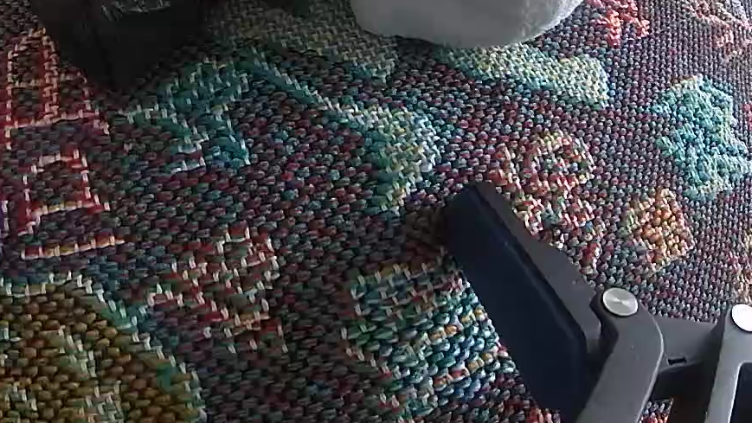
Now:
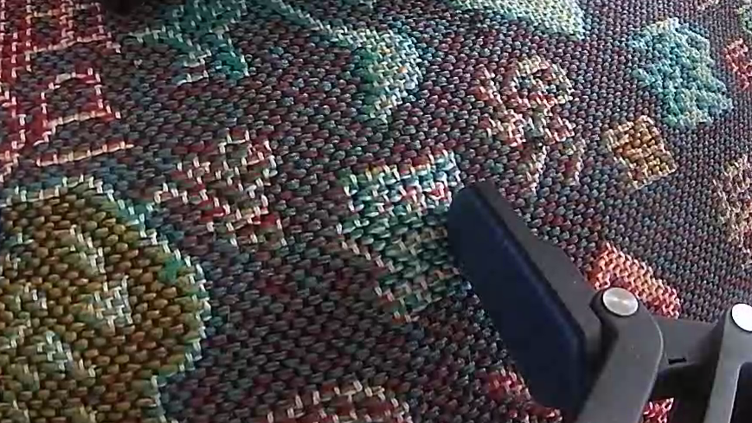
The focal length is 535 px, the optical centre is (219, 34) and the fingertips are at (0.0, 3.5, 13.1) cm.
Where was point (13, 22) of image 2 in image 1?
out of view
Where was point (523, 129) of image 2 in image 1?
[541, 217]
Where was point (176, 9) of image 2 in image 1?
[171, 83]
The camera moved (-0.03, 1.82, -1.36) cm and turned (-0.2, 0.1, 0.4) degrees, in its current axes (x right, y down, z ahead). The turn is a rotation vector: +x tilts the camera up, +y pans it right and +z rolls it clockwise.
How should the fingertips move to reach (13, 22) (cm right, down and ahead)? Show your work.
Match in image 1: out of view, so can't triangulate
Depth ~ 14.0 cm
Right of the camera ~ -5.7 cm
Down from the camera ~ -0.3 cm
Offset = (right, down, depth) - fingertips = (-5.7, -0.3, 14.0) - (0.0, 3.5, 13.1) = (-5.7, -3.8, 0.9) cm
Would the fingertips close on that exact spot? no
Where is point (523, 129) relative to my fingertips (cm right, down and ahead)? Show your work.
Match in image 1: (541, 217)
Lens distortion: too large to triangulate
Depth ~ 12.0 cm
Right of the camera ~ 7.8 cm
Down from the camera ~ 2.4 cm
Offset = (right, down, depth) - fingertips = (7.8, 2.4, 12.0) - (0.0, 3.5, 13.1) = (7.8, -1.1, -1.1) cm
Would the fingertips close on that exact spot? no
